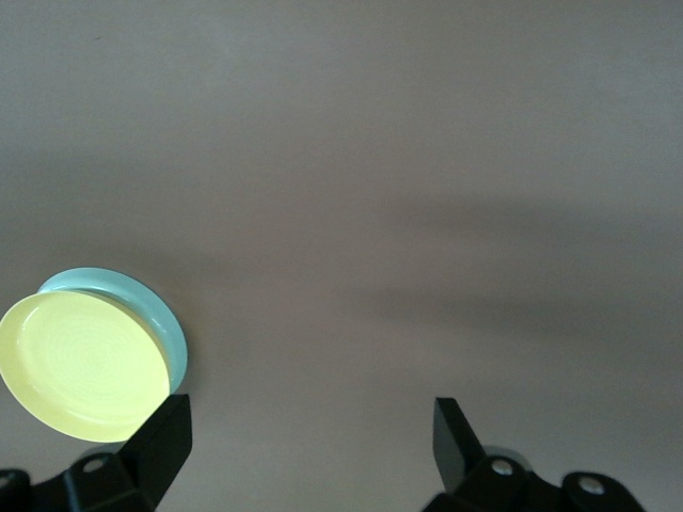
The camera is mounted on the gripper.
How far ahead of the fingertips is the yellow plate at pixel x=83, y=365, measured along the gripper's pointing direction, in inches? 10.7 inches
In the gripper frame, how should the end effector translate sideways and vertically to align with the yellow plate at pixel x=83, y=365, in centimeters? left: 26.7 centimeters / down: 8.8 centimeters
